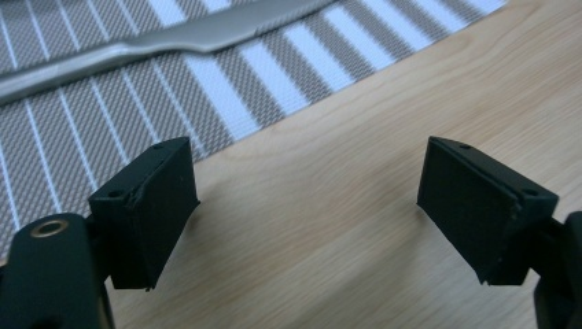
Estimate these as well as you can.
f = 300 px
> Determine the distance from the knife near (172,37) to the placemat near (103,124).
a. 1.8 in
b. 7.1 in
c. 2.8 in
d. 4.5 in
a. 1.8 in
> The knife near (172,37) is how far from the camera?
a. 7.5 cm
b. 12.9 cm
b. 12.9 cm
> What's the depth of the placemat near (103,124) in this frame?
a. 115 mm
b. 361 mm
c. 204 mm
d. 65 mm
a. 115 mm
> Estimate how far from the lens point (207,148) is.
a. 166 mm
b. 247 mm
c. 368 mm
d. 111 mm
d. 111 mm
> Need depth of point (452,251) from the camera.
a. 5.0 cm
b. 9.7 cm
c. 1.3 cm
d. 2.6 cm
b. 9.7 cm
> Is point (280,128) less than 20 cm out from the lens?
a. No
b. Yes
b. Yes
